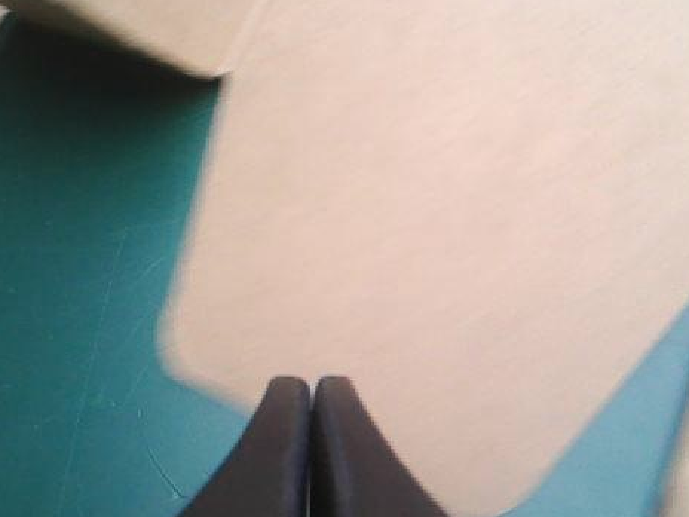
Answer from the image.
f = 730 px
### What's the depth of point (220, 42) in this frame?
About 26.9 centimeters from the camera.

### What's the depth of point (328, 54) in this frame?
About 26.9 centimeters from the camera.

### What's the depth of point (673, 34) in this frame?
About 26.9 centimeters from the camera.

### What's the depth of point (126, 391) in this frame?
About 22.5 centimeters from the camera.

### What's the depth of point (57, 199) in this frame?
About 25.0 centimeters from the camera.

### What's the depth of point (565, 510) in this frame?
About 21.1 centimeters from the camera.

